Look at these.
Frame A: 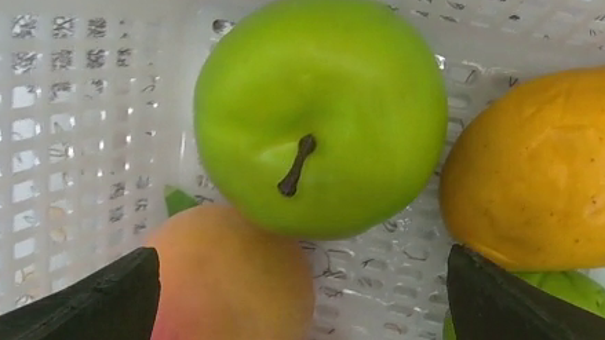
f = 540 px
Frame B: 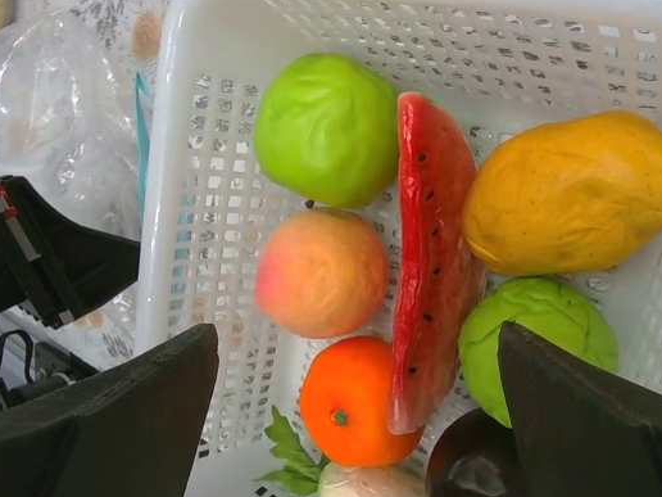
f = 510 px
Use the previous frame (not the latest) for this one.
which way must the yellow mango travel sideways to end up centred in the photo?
left

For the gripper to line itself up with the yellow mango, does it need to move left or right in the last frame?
right

